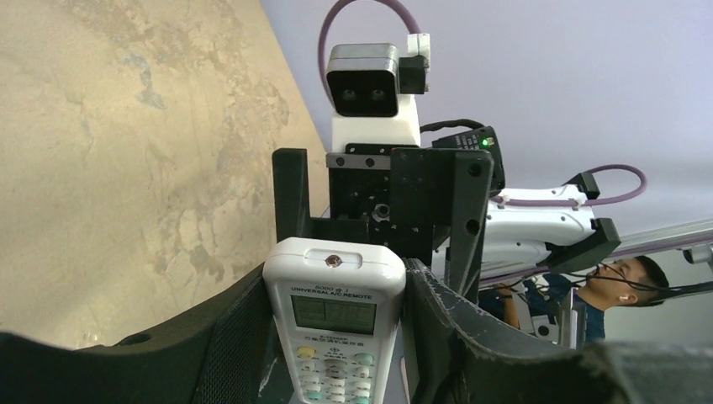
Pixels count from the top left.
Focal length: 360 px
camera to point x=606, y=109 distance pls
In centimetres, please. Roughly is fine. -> 61 centimetres
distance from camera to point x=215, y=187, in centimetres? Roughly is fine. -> 41 centimetres
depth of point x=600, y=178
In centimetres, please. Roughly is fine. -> 66 centimetres
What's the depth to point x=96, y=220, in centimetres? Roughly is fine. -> 28 centimetres
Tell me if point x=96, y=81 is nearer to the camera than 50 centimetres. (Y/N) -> Y
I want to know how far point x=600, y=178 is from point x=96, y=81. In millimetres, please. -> 763 millimetres
